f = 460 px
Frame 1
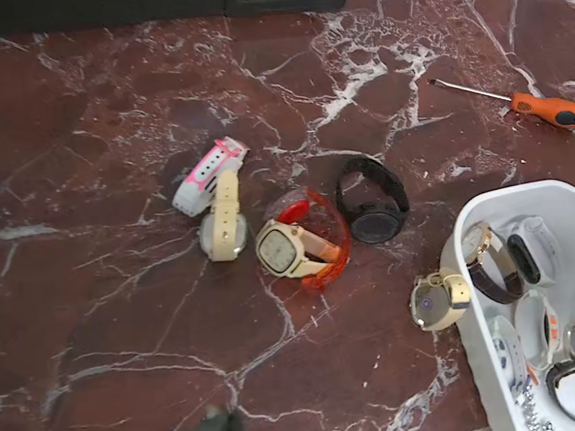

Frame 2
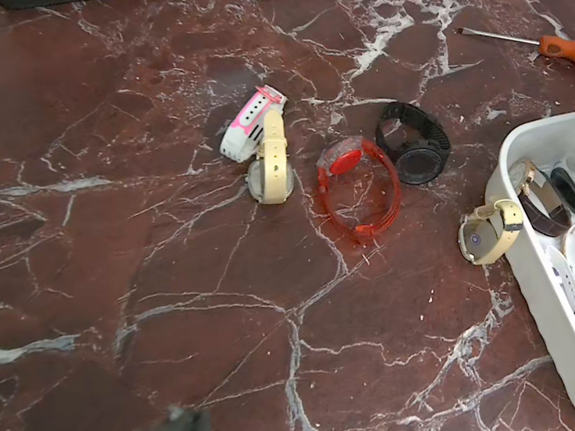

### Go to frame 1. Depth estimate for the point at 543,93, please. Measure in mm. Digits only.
508

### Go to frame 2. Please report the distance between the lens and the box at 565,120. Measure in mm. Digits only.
358

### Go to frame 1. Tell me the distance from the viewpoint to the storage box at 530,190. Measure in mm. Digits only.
383

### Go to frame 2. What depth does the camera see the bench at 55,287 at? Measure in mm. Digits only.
363

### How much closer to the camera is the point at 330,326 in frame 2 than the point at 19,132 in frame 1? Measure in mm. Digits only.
73

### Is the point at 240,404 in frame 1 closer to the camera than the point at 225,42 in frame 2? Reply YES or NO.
YES

